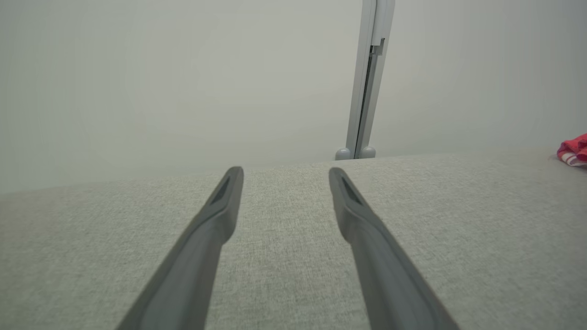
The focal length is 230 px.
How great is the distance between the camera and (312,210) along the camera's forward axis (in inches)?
7.81

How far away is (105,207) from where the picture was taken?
21.2 centimetres

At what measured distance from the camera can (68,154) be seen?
1.673 ft

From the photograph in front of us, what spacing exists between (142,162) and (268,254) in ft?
1.733

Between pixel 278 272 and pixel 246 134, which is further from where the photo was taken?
pixel 246 134

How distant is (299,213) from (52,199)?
269mm

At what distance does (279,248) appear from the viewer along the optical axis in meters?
0.160

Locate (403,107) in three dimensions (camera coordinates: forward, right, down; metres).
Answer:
(0.567, 0.284, -0.136)

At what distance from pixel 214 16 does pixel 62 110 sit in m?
0.392

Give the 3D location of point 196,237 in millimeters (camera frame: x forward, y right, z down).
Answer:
(68, -29, 23)

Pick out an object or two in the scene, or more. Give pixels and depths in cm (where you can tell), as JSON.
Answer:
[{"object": "grey post", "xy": [366, 91], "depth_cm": 55.1}, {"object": "garment", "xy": [573, 148]}]

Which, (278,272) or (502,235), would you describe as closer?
(278,272)

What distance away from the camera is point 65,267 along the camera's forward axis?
0.483 feet

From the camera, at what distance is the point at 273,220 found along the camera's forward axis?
0.186 meters

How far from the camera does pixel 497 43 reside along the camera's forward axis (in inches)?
20.20

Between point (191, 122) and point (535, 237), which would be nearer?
point (535, 237)

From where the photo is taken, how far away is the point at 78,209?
0.210 m

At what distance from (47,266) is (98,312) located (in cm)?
7.0
